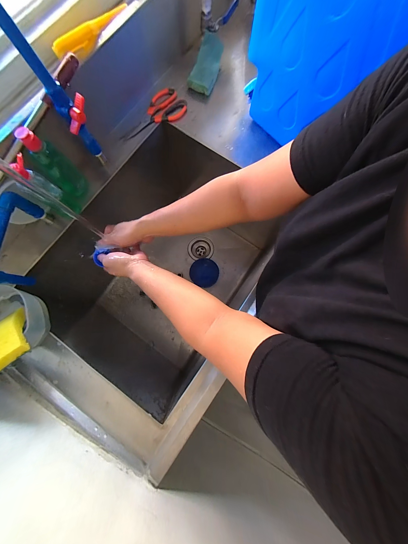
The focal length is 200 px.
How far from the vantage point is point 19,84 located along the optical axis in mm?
407

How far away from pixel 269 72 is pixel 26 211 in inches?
23.30

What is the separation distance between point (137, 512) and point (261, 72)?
86.0cm

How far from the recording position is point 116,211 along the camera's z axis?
0.850m

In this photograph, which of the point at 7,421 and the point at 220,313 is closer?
the point at 220,313

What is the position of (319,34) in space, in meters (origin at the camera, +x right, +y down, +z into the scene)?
(0.180, -0.371, 0.309)

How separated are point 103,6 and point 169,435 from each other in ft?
3.201

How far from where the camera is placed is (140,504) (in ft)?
1.101

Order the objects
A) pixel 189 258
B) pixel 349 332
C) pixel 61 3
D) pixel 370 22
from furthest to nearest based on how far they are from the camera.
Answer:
1. pixel 189 258
2. pixel 61 3
3. pixel 370 22
4. pixel 349 332

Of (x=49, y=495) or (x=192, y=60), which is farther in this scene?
(x=192, y=60)

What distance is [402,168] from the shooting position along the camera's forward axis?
15.7 cm

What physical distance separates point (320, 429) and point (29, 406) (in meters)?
0.525

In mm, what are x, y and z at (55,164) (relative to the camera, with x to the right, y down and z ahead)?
(-317, -229, 422)

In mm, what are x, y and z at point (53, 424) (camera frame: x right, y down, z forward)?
(-292, 296, 384)

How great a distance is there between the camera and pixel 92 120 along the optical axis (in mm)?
474

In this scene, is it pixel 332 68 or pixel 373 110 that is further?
pixel 332 68

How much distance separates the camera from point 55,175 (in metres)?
0.429

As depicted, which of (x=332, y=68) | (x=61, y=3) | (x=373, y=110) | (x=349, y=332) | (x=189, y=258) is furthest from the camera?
(x=189, y=258)

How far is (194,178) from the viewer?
2.865 ft

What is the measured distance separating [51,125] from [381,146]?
0.574 m

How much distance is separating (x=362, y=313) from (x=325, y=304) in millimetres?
32

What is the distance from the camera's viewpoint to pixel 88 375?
0.424 meters

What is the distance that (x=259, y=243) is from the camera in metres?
0.873
